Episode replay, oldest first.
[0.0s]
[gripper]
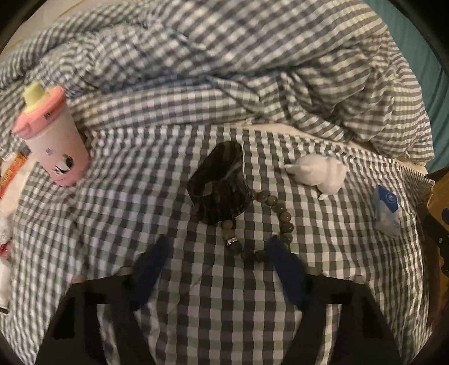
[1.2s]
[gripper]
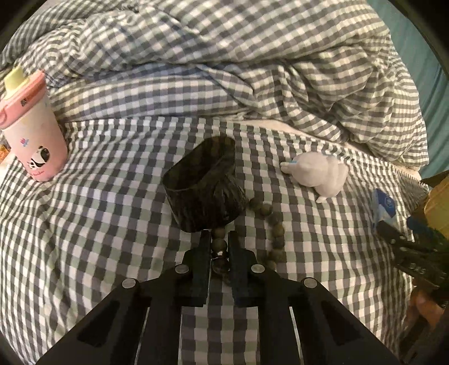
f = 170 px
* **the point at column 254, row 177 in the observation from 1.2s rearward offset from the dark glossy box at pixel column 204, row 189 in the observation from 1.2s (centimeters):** 7.4
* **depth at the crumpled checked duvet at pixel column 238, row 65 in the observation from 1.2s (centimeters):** 18.3
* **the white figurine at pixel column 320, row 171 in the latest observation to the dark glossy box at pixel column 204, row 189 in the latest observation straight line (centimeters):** 12.1
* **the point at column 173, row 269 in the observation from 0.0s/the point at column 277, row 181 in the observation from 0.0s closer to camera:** point at column 173, row 269 in the observation from 0.0s
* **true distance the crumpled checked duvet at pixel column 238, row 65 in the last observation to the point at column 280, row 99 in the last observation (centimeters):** 8.6
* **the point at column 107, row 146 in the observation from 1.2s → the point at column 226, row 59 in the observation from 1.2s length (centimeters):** 18.5
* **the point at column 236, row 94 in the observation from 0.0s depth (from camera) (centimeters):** 22.1
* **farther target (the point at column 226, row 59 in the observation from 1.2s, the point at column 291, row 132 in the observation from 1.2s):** point at column 291, row 132 in the observation from 1.2s
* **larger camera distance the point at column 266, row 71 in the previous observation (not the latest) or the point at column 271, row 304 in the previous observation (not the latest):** point at column 266, row 71 in the previous observation (not the latest)
